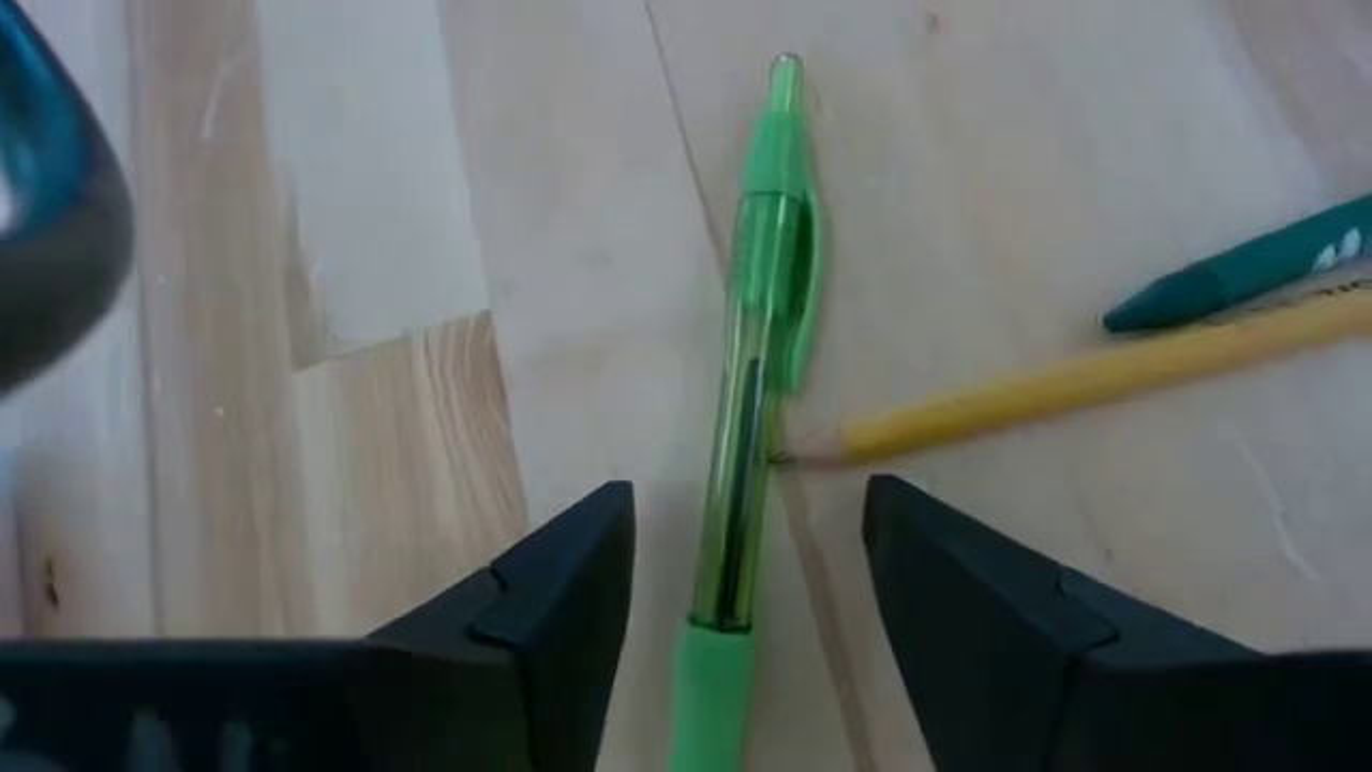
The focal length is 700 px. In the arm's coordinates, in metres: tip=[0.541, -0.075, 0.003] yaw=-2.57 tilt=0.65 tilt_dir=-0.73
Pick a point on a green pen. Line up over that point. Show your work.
Green pen: at (749, 367)
Going straight down, the gripper lands at: (754, 514)
Error right in the picture ~ 0.000 m
Error up in the picture ~ 0.022 m
Picture right, in the arm's axes = (cos(yaw), sin(yaw)) = (cos(-2.57), sin(-2.57)) = (-0.841, -0.541)
Picture up, in the arm's axes = (-sin(yaw), cos(yaw)) = (0.541, -0.841)
Move = error right * picture right + error up * picture up = 0.000 * (-0.841, -0.541) + 0.022 * (0.541, -0.841) = (0.012, -0.019) m
Target = tip + move = (0.541, -0.075) + (0.012, -0.019) = (0.553, -0.094) m
Distance to move = sqrt(0.012**2 + (-0.019)**2) = 0.022 m
Lined up to begin with (within 0.02 m)? 0.022 >= 0.02, so no
